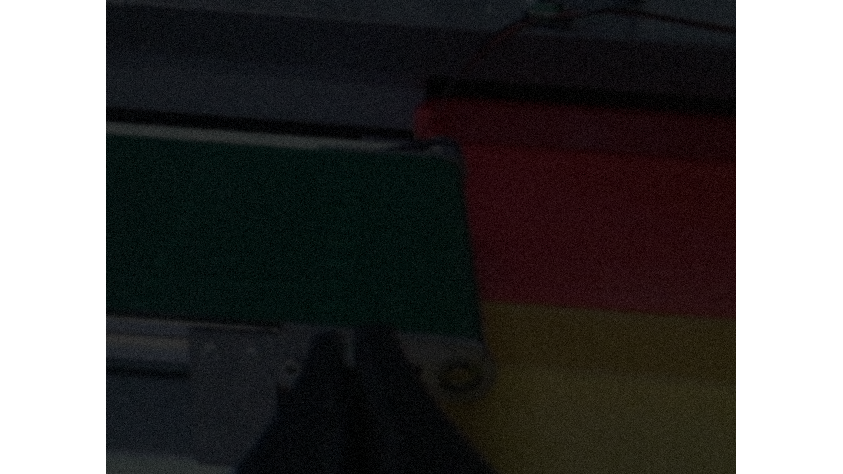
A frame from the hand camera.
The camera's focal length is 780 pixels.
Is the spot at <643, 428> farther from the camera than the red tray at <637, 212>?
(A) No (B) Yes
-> A
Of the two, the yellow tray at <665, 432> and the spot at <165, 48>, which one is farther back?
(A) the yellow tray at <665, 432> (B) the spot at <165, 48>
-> B
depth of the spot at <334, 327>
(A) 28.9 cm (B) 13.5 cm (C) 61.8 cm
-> A
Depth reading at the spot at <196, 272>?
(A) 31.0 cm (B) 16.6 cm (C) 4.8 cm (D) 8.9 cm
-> A
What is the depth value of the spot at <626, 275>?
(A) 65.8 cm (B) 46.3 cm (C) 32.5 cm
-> B
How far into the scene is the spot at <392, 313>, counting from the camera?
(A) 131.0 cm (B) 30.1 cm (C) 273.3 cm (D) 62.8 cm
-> B
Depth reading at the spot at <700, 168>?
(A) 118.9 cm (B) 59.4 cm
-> B
